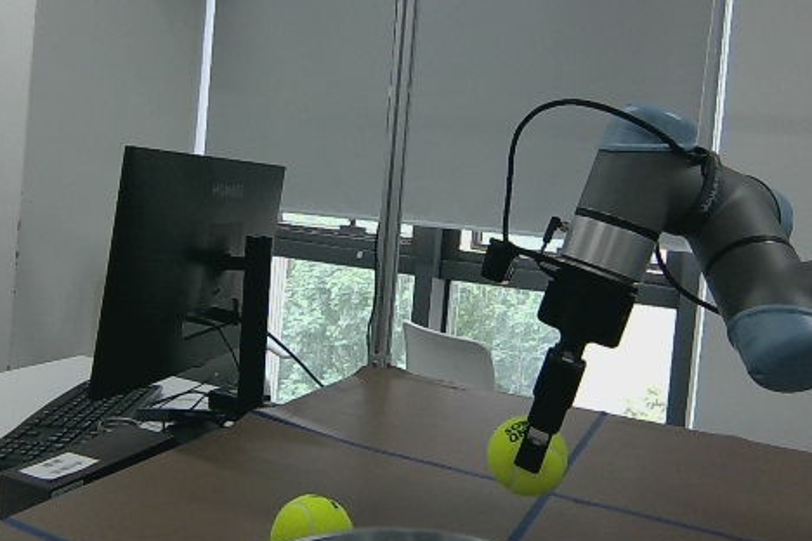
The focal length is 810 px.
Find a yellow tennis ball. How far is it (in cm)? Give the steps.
Pixel: (306, 515)
Endpoints: (272, 523), (343, 508)
Size in pixels = √((343 - 272)² + (523 - 508)²) = 73 px
True size ≈ 5.9 cm
Depth = focal length × true size / size in pixels = 810 × 5.9 / 73 = 65.5 cm
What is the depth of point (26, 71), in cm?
223.1
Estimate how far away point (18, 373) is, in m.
1.53
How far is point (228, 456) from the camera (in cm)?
91.4
